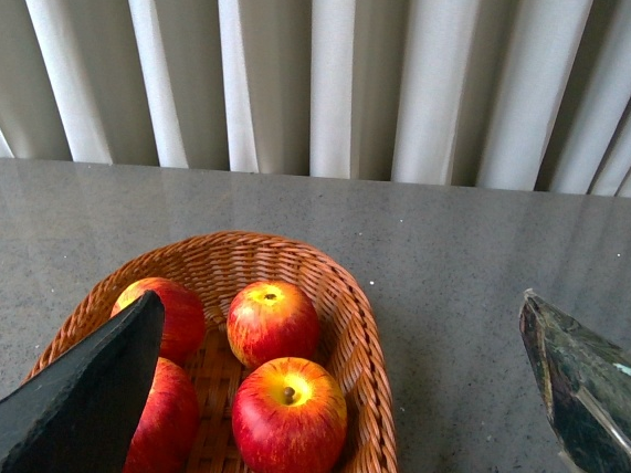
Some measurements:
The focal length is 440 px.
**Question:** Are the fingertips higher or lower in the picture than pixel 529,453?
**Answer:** higher

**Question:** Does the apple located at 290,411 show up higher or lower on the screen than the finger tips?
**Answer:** lower

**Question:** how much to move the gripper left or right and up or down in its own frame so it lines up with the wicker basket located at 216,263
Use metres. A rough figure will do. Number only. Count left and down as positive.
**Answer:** [+0.09, +0.19]

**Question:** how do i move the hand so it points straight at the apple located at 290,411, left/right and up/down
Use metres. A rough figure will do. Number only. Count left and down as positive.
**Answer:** [+0.01, +0.15]

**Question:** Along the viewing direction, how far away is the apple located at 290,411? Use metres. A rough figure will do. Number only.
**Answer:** 0.25

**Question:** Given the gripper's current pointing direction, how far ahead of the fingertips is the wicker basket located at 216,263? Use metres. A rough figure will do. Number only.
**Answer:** 0.27

